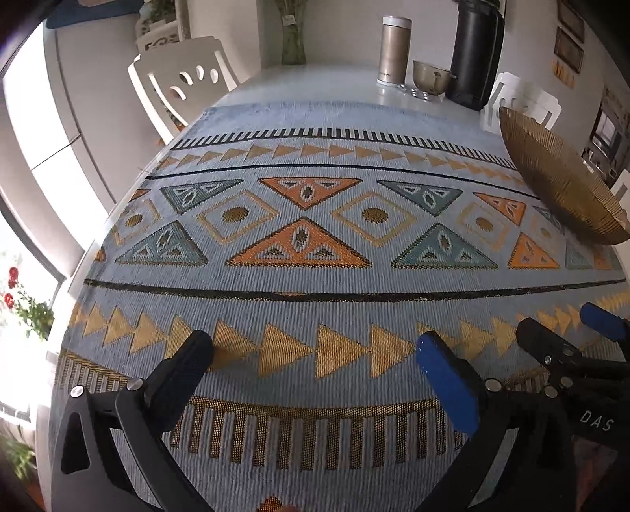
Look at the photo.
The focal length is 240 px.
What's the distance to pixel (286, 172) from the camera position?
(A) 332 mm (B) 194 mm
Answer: B
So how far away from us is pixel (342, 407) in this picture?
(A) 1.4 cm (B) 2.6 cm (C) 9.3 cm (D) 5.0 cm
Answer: C
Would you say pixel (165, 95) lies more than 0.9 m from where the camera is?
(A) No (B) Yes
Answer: A
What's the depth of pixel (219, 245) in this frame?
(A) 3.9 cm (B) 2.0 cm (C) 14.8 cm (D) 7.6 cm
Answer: C
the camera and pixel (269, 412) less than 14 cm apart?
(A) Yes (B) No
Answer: A
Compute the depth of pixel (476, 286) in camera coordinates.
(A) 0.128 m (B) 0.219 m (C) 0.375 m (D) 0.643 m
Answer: A
